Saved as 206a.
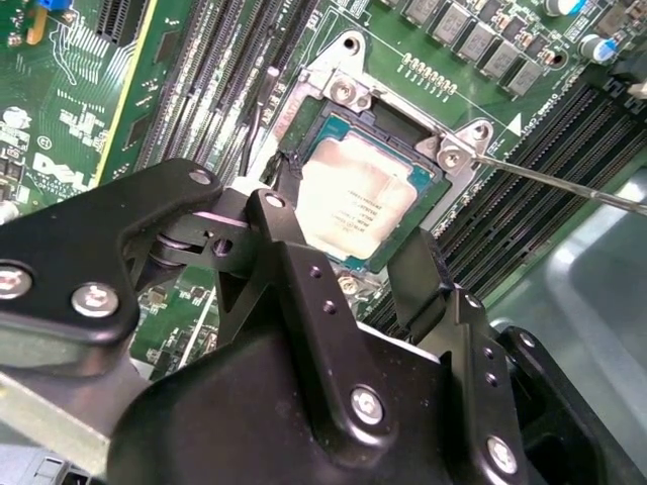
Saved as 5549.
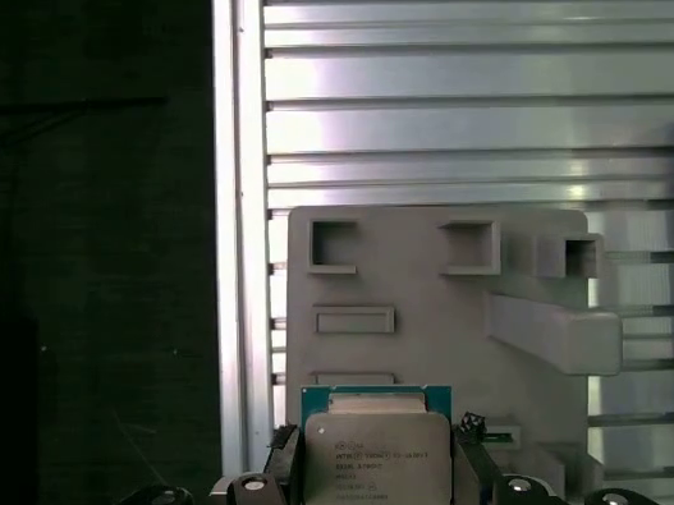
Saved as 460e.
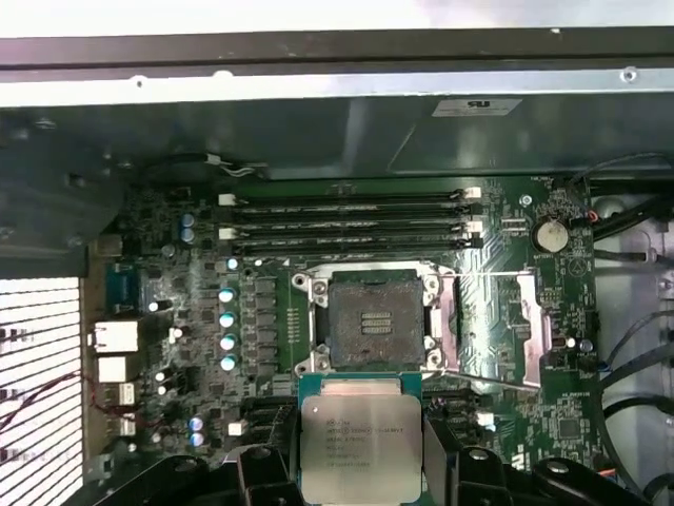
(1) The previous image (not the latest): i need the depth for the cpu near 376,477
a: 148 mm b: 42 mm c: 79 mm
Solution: a
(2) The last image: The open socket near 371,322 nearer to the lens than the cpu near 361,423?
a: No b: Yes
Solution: a
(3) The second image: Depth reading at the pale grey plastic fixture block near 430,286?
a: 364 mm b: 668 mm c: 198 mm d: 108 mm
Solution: a
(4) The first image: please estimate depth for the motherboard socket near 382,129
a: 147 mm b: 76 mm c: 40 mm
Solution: a
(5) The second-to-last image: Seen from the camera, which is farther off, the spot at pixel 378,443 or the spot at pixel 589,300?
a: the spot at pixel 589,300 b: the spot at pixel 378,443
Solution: a
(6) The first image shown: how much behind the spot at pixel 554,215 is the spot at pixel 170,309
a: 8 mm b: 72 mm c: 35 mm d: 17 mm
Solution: c
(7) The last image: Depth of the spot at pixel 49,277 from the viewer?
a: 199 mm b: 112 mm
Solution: a
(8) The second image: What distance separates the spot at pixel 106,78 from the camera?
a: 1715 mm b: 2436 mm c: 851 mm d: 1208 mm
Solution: d
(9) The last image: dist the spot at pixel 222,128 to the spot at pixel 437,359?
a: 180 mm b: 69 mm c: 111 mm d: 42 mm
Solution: a
